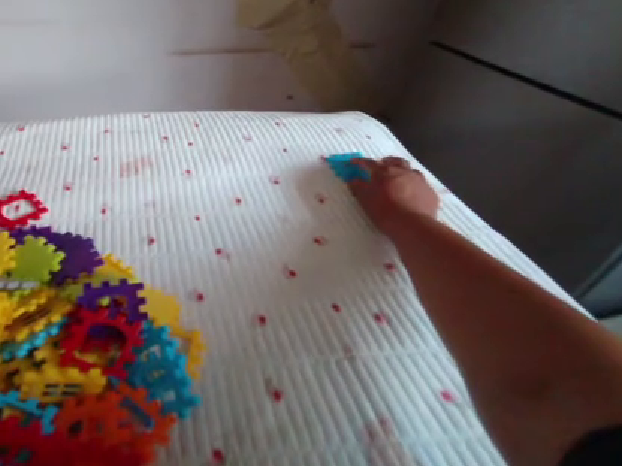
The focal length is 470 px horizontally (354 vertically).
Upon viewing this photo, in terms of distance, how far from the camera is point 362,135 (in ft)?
2.206

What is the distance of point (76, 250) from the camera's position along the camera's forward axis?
0.425m

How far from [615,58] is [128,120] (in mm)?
828

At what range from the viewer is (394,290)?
0.494 m

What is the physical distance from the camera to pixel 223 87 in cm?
136.7

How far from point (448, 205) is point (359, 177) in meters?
0.098

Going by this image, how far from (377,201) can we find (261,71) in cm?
104.8

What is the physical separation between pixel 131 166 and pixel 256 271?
0.226 metres

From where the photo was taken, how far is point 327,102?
5.078 feet

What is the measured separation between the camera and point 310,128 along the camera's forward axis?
669 millimetres

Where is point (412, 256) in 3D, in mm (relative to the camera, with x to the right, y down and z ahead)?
(78, 20, 452)

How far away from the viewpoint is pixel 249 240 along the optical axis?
504 mm

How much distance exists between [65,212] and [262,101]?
1.108 meters

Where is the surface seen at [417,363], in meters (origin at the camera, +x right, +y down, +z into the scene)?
(0.070, 0.120, 0.443)

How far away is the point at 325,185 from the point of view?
59.2 cm

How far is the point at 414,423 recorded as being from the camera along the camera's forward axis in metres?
0.407

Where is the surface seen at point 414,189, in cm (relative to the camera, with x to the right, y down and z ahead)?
(10.2, -6.1, 53.5)

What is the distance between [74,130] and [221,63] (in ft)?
2.865
